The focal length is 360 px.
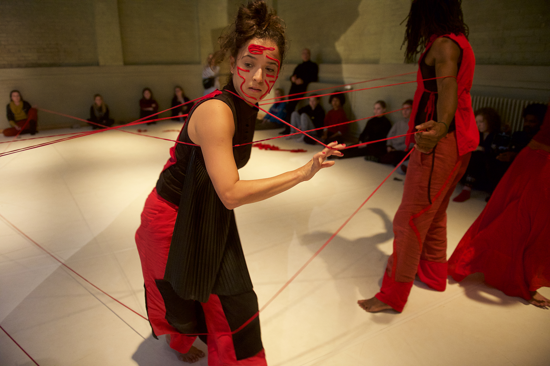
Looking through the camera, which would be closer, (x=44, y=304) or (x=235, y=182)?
(x=235, y=182)

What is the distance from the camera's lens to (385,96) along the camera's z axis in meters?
6.16

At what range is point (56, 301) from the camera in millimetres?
2135

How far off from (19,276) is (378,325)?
228 centimetres

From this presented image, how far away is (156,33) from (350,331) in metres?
9.48

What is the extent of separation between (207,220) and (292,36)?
8.15m

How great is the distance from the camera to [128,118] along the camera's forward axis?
9273mm

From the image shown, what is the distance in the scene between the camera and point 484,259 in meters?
2.26

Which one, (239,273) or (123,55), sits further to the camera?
(123,55)

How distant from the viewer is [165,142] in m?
6.65

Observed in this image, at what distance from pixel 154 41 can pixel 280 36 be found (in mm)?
9284

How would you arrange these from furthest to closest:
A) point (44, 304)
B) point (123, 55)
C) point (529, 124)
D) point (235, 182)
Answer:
point (123, 55), point (529, 124), point (44, 304), point (235, 182)

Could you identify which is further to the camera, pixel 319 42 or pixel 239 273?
pixel 319 42

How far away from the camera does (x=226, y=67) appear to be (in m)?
10.5

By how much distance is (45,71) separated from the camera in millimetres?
8000

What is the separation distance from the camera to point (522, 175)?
7.10ft

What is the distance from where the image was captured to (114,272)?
7.95 feet

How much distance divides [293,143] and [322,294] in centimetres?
447

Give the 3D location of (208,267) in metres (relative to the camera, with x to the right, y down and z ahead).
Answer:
(-0.25, 0.32, 1.35)

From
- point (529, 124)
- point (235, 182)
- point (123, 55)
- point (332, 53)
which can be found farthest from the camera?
point (123, 55)

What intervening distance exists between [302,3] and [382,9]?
8.12ft

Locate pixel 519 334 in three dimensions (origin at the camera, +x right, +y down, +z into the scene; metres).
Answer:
(1.28, 0.79, 1.89)

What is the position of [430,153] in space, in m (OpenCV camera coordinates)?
(0.81, -0.16, 1.89)
